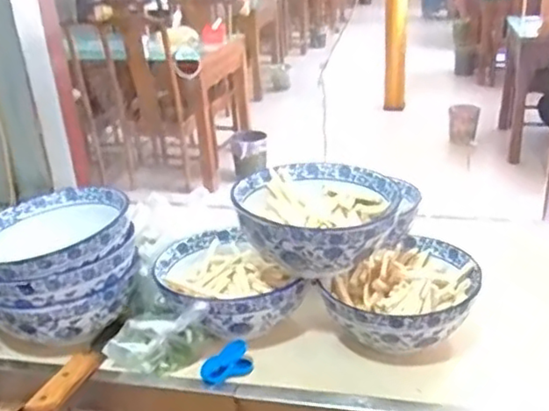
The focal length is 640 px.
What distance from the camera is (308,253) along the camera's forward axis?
0.672m

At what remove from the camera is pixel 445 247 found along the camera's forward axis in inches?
31.58

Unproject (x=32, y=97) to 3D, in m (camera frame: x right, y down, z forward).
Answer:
(-0.307, -0.136, 0.845)

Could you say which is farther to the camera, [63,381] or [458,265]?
[458,265]

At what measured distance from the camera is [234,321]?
726 mm

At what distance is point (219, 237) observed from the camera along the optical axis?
87.6cm

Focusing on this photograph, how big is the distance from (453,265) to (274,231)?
0.253 meters

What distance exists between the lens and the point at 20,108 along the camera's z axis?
84.6cm

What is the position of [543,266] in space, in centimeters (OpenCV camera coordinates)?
(47.4, 10.8, 109.6)

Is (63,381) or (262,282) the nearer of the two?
(63,381)

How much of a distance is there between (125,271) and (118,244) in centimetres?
3.7

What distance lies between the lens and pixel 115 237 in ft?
2.467

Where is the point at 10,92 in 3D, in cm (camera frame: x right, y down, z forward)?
(-33.3, -14.2, 84.3)

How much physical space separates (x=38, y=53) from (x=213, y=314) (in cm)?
40.3

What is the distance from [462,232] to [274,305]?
0.558 meters

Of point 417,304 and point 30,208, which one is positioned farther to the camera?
point 30,208

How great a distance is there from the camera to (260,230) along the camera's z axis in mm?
682

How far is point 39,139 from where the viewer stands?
863 mm

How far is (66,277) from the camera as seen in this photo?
0.713 metres

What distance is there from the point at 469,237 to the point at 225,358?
23.52 inches

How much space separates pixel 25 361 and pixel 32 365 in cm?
1.2
